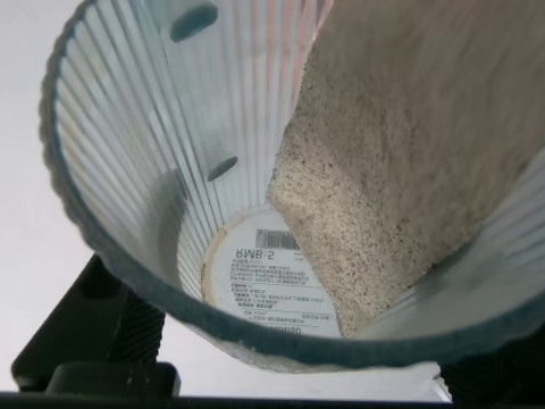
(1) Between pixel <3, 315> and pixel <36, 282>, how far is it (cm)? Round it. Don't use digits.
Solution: five centimetres
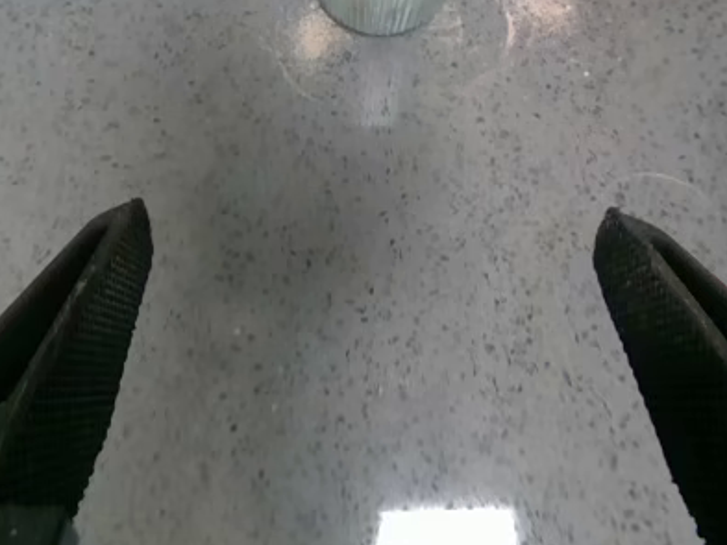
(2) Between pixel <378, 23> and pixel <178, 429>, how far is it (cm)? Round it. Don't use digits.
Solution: twenty-one centimetres
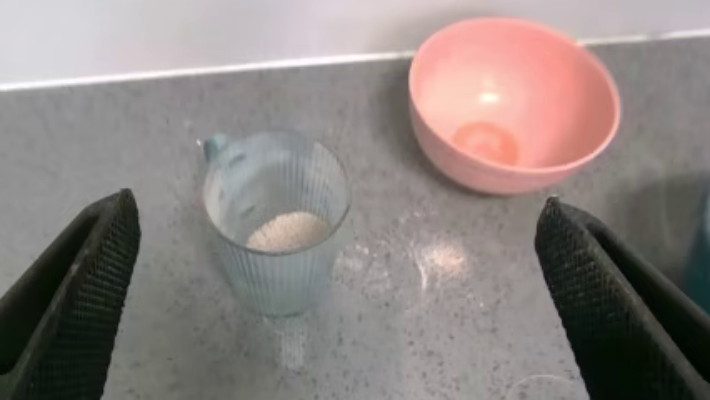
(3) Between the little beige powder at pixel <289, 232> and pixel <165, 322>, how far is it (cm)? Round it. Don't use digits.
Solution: eleven centimetres
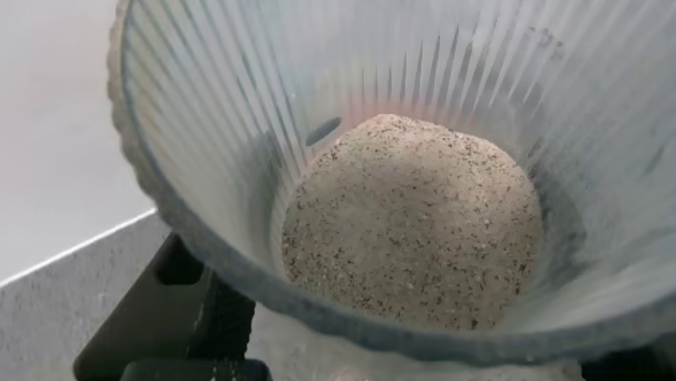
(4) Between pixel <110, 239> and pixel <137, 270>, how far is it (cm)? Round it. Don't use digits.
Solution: five centimetres
